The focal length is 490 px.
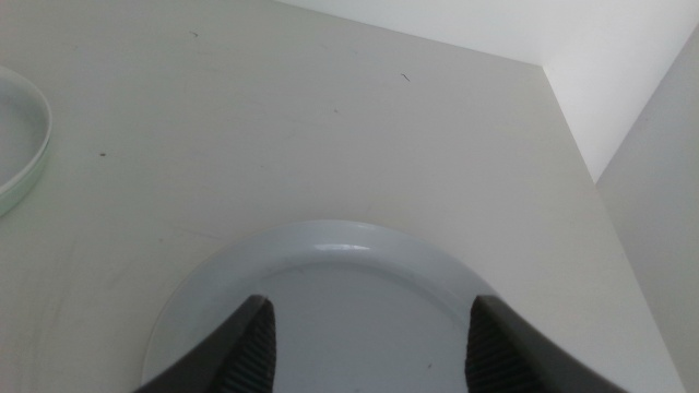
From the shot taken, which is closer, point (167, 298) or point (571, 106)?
point (167, 298)

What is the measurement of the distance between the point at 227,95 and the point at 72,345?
0.243 metres

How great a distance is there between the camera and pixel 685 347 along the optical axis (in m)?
0.495

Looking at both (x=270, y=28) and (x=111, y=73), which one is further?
(x=270, y=28)

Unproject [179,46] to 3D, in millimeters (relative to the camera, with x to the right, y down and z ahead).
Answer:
(-158, -138, 461)

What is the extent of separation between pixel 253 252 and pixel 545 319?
180 mm

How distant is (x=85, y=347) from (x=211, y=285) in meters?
0.061

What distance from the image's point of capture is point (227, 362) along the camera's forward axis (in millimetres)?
82

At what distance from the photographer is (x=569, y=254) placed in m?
0.353

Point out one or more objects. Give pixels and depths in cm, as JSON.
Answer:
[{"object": "mint green bowl", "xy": [22, 147], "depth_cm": 32.0}]

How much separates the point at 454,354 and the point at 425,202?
130mm

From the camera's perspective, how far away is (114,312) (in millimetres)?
246

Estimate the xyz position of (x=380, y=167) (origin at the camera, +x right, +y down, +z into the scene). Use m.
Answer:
(0.024, -0.022, 0.384)

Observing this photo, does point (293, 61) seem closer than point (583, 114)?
Yes

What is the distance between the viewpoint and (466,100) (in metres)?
0.496

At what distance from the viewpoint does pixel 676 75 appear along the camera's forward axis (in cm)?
58.1

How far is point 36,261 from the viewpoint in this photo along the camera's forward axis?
26.1 cm

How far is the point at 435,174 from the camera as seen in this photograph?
0.393m
